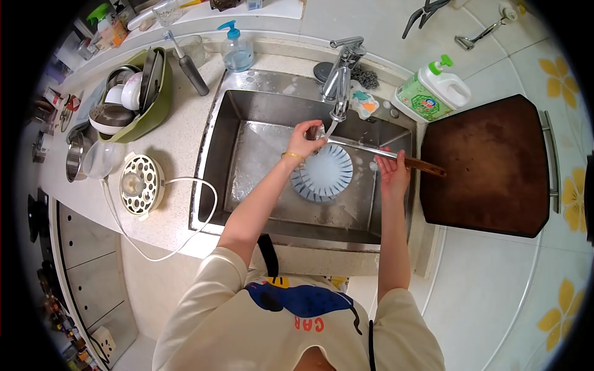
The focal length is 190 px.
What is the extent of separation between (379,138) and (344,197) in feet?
1.004

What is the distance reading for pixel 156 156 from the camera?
15.43 inches

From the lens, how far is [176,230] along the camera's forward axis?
1.320ft

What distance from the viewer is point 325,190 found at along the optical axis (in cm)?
61.2

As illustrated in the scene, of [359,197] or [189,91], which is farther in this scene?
[359,197]

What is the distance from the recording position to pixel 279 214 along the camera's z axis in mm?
669

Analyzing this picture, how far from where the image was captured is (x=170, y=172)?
1.304ft

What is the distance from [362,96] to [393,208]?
319 millimetres

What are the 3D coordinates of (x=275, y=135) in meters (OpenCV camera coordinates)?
(-0.117, -0.225, 0.646)

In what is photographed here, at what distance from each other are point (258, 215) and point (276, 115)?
410mm

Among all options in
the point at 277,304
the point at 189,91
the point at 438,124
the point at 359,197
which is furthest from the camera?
the point at 359,197

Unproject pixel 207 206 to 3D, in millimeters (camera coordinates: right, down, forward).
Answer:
(-247, 19, 423)

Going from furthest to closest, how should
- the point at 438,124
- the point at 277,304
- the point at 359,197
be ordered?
the point at 359,197, the point at 438,124, the point at 277,304

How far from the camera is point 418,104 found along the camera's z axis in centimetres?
42.6

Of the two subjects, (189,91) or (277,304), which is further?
(189,91)

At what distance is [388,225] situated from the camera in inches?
14.76

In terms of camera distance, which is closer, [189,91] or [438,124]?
[189,91]

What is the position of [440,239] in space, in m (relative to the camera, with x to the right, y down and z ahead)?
(0.394, 0.122, 0.464)

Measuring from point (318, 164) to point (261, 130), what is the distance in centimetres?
24.5

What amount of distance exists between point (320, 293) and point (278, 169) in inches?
9.76

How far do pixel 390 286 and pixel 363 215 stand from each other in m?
0.380

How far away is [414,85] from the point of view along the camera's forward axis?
0.371m

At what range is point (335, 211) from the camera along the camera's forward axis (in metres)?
0.696
